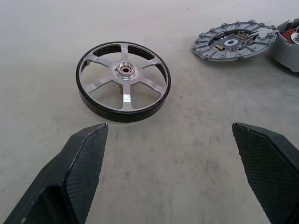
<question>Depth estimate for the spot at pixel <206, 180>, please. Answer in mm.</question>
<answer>That's 117 mm.</answer>
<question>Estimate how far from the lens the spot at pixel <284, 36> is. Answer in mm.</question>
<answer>Roughly 199 mm from the viewpoint.</answer>
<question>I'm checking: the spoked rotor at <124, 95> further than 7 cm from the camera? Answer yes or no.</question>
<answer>Yes.</answer>
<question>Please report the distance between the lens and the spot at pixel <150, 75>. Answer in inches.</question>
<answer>Roughly 7.1 in from the viewpoint.</answer>
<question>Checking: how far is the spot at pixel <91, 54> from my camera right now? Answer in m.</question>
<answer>It's 0.157 m away.</answer>
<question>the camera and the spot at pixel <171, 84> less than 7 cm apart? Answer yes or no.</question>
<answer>No.</answer>
